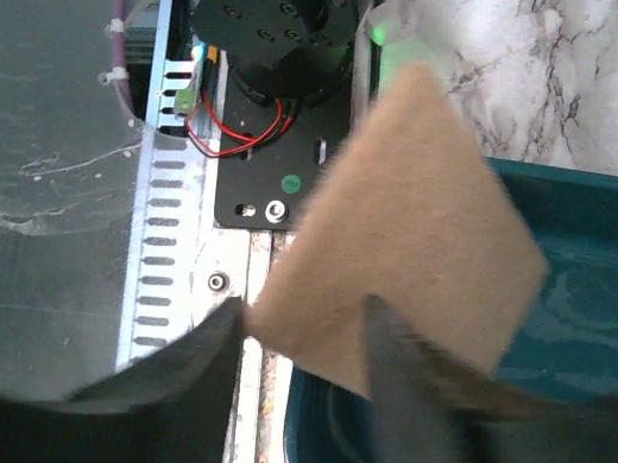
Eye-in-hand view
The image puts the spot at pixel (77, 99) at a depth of 276mm.
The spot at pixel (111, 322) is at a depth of 252mm.
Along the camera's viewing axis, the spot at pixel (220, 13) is 182mm out.
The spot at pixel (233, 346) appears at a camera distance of 128mm.
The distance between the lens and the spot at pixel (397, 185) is 143mm.
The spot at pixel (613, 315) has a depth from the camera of 233mm.
